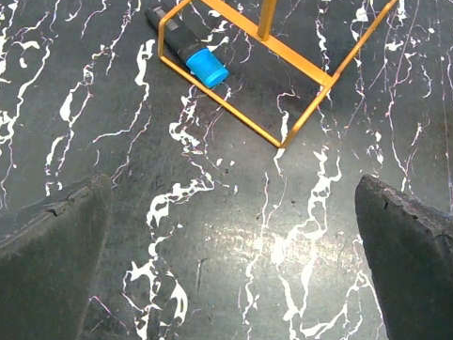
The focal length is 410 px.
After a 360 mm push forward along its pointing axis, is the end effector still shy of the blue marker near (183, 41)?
nope
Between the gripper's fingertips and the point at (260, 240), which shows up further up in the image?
the gripper's fingertips
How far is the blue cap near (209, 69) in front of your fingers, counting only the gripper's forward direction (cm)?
20.6
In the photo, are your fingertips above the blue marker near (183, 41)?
nope
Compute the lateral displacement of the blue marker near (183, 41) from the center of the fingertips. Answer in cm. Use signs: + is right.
-5.0
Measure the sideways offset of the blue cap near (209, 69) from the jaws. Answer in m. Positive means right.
-0.025
